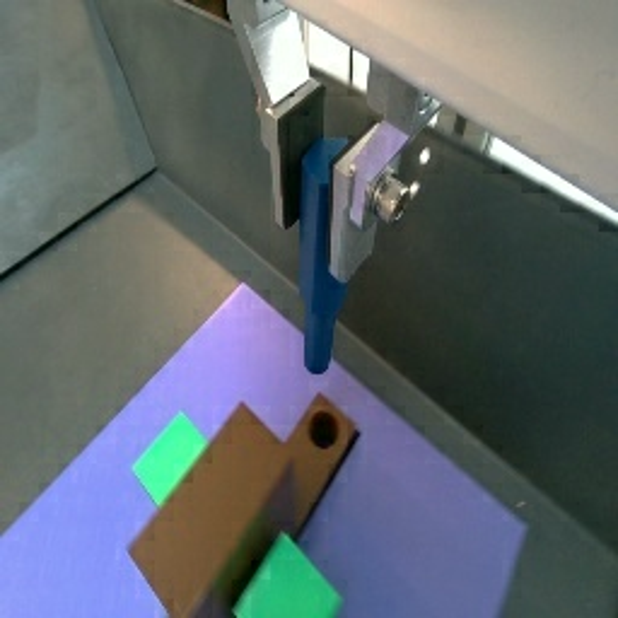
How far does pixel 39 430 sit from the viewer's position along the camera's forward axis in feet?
0.987

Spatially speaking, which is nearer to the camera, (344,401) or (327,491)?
(327,491)

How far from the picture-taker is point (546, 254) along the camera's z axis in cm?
23.1

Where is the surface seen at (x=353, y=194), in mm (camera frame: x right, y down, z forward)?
(16, -26, 115)

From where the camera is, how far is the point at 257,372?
0.872 feet

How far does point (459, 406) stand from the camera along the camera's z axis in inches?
11.82

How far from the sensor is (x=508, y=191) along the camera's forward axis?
23.5 cm

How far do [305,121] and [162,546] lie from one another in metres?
0.126

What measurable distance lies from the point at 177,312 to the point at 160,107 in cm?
19.6

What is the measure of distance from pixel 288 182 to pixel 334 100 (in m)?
0.172

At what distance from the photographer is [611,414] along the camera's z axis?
23.4cm

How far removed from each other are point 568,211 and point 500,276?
4.9cm

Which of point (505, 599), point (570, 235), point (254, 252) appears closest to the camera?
point (570, 235)

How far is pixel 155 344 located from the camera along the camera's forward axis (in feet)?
1.125

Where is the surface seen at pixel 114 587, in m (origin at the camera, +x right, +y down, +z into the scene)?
(-0.100, 0.112, 0.199)

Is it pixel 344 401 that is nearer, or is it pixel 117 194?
pixel 344 401

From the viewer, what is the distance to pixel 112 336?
34.7cm

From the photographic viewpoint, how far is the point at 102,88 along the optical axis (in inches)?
17.63

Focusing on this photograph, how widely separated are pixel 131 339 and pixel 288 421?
0.593ft

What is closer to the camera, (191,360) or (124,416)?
(124,416)

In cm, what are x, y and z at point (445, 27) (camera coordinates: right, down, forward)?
(2.5, -3.6, 6.4)

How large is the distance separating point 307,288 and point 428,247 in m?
0.145

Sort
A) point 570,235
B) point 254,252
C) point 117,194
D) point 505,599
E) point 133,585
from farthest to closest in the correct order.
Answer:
point 117,194 > point 254,252 > point 505,599 > point 570,235 > point 133,585
